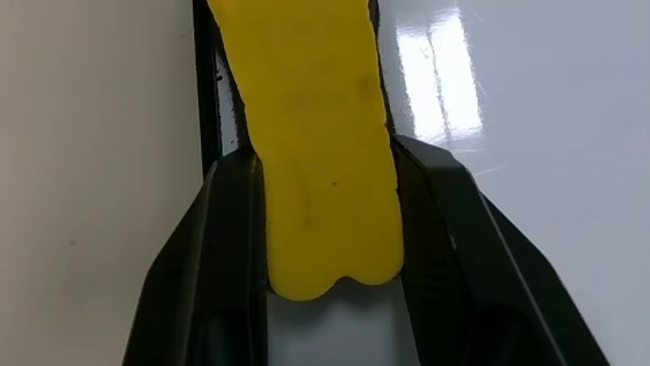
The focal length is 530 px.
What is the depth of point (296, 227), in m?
0.09
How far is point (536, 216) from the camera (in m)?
0.10
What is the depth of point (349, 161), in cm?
9.0
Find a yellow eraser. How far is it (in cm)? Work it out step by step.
Location: (289, 8)
Endpoints: (248, 129), (382, 99)
Apparent size = sqrt((382 - 248)^2 + (129 - 99)^2) = 137 px
True size ≈ 2.4 cm
Depth = focal length * true size / apparent size = 530 * 2.4 / 137 = 9.3 cm
